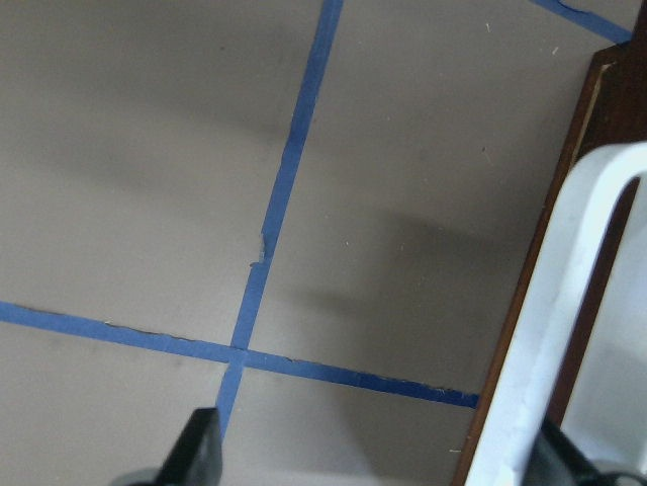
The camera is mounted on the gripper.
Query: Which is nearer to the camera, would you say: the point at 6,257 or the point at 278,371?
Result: Between the point at 6,257 and the point at 278,371, the one closer to the camera is the point at 6,257.
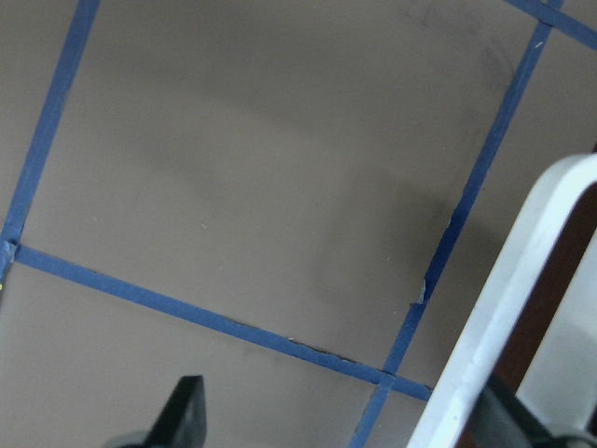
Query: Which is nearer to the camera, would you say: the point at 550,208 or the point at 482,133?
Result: Between the point at 550,208 and the point at 482,133, the one closer to the camera is the point at 550,208.
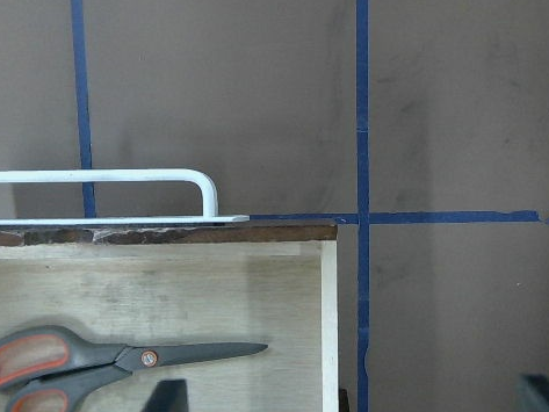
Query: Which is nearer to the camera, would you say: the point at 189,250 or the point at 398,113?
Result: Between the point at 189,250 and the point at 398,113, the one closer to the camera is the point at 189,250.
